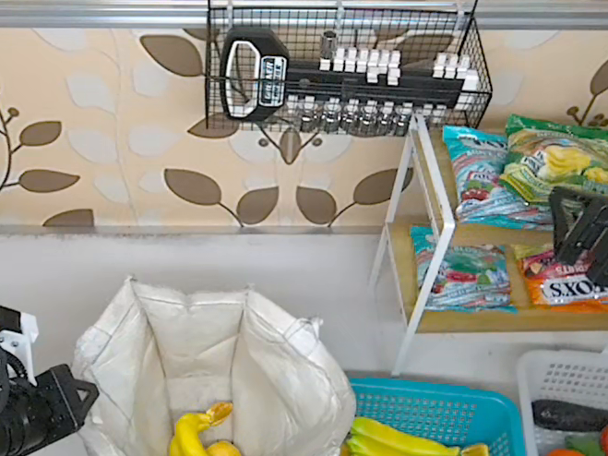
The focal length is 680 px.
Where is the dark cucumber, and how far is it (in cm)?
(568, 417), 94.2 cm
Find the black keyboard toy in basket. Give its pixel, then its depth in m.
(351, 85), 0.842 m
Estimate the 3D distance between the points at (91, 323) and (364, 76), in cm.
44.5
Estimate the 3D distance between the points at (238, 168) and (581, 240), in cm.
68.1
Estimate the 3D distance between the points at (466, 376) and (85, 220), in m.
0.720
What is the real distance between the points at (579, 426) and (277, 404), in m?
0.436
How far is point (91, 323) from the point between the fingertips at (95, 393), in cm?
7.9
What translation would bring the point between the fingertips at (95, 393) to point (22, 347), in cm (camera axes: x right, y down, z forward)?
-5.8, -5.7, -7.4
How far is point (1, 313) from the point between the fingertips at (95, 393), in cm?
14.3
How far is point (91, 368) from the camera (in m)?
0.779
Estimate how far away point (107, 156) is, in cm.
113.7
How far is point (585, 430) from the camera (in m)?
0.960
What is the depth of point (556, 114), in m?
1.078
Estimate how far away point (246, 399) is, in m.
0.973
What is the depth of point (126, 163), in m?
1.152
